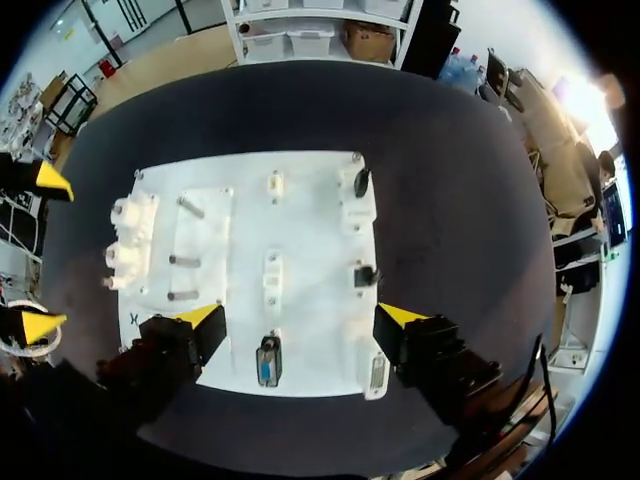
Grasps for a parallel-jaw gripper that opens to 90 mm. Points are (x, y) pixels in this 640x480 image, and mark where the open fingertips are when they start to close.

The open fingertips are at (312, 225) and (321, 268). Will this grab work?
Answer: No

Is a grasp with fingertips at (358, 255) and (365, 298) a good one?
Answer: Yes

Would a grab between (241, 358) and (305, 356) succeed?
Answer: Yes

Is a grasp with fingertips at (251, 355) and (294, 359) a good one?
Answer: Yes

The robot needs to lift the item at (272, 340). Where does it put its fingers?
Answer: [[251, 354], [293, 355]]

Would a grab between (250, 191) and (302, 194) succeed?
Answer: Yes

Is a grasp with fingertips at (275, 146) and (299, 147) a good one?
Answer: No

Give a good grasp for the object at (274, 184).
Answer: [[259, 186], [294, 187]]

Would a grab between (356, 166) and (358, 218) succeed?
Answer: Yes

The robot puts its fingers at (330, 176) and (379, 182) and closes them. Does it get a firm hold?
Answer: Yes

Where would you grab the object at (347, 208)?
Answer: [[336, 194], [377, 194]]

